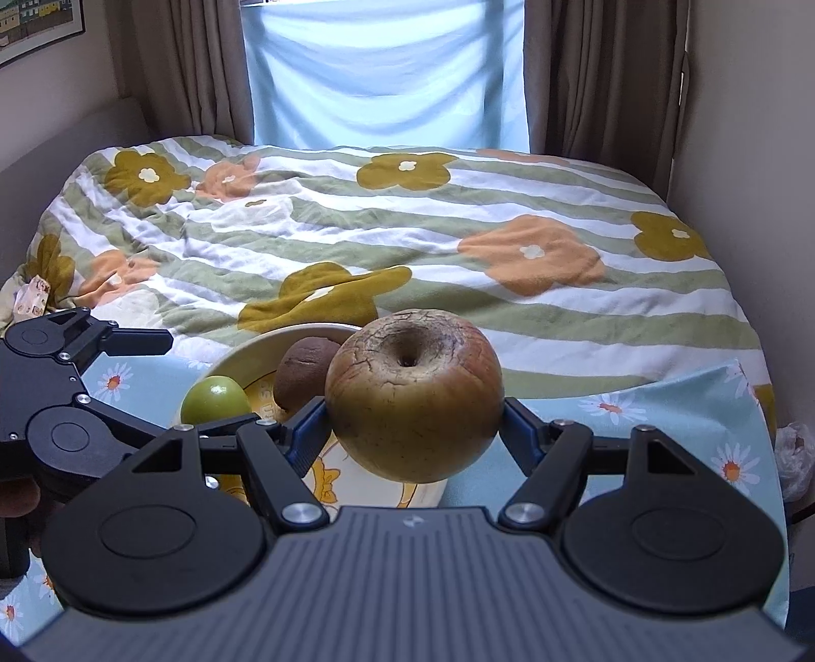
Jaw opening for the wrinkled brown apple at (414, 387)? Just about 5.8 centimetres.
